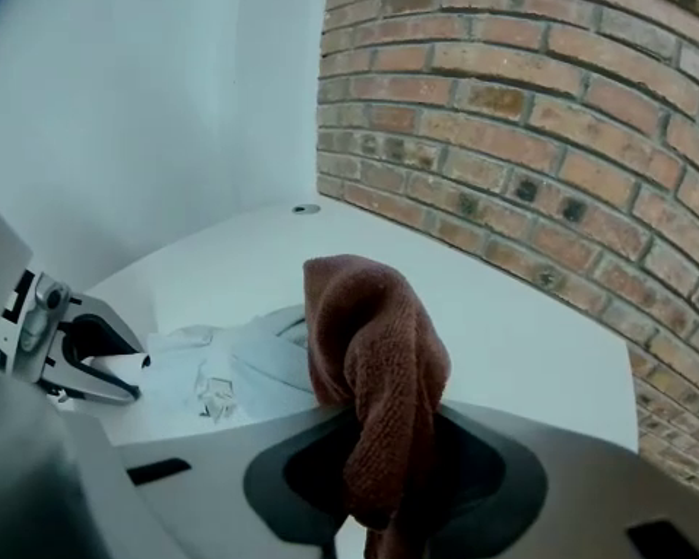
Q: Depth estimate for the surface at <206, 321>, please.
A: The depth is 27.0cm.
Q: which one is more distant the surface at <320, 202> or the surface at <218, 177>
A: The surface at <320, 202> is more distant.
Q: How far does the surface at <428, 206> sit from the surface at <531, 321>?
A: It's about 28.1cm.
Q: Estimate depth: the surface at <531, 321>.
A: I'd estimate 25.2cm.
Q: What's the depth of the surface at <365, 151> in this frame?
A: 45.5cm from the camera.
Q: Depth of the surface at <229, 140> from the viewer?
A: Maybe 43.8cm.
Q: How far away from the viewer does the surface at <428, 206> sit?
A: Close to 40.4cm.
